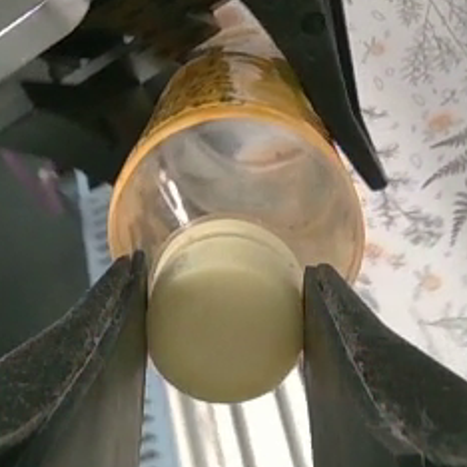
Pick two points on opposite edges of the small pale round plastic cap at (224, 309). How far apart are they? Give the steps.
Actual size ≈ 3.5 cm
Endpoints: (224, 218), (224, 404)
Apparent size = 404 - 218 = 186 px
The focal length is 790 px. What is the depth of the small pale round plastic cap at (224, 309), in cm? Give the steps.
Depth = focal length * actual size / apparent size = 790 * 3.5 / 186 = 14.9 cm
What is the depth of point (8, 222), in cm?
62.7
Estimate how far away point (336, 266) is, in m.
0.181
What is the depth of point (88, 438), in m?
0.078
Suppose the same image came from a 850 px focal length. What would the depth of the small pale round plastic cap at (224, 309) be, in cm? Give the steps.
Depth = focal length * actual size / apparent size = 850 * 3.5 / 186 = 16.0 cm
